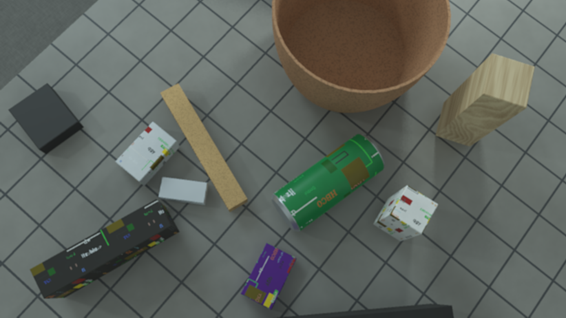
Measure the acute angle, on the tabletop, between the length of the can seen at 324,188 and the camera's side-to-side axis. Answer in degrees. 36 degrees.
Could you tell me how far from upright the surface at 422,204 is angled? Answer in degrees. 90 degrees.
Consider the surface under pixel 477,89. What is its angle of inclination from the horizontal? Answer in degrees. 90 degrees.
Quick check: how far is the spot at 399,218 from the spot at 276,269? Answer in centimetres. 15.4 cm.
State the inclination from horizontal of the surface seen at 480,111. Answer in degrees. 90 degrees.
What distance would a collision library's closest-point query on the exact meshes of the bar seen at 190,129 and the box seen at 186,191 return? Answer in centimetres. 0.5 cm.
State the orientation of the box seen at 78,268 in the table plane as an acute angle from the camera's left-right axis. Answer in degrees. 31 degrees.
